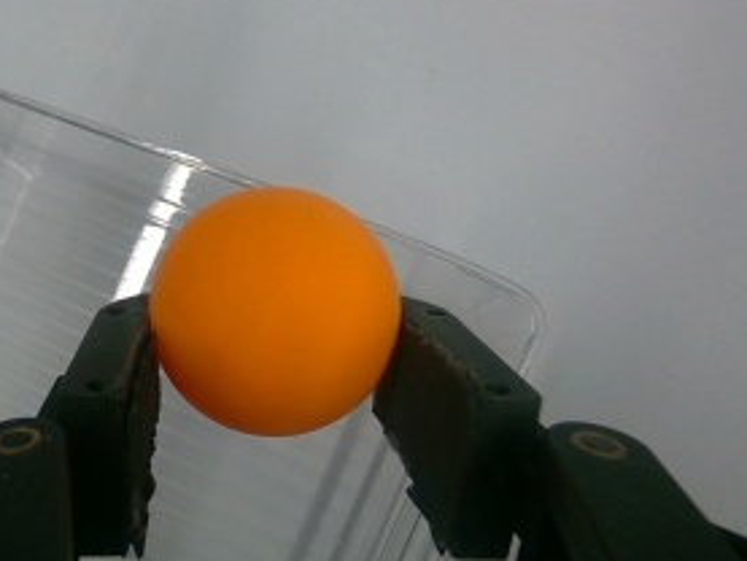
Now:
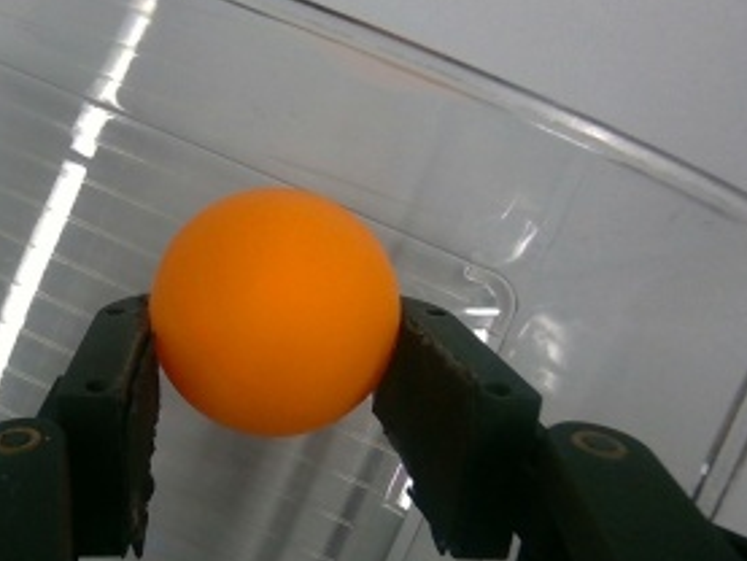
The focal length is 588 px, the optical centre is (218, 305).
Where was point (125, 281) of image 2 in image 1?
hidden
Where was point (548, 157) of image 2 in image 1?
[496, 247]
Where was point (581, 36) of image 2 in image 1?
[513, 173]
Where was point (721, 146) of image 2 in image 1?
[607, 238]
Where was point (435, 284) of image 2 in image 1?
hidden
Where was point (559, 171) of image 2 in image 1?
[503, 255]
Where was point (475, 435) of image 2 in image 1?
on the gripper
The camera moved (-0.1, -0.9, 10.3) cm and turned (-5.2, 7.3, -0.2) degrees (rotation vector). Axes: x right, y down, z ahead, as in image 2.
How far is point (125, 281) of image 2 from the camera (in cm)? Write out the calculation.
In image 1: hidden, so can't triangulate
Estimated depth ≈ 15.5 cm
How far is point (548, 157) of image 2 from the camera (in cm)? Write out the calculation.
In image 1: (496, 247)
Lens distortion: small
Without the rotation = (496, 247) rotated by (5.2, -7.3, 0.2) degrees = (412, 198)
Shift in x = 412 - 548 = -136 px
Pixels from centre = 412 - 218 = 194 px
Depth = (focal length · move right - pixels from centre · move ahead) / shift = (588 · (-0.1) - 194 · 10.3) / (-136) = (-58.8 - 1998.2) / (-136) = -2057 / (-136) = 15.1 cm
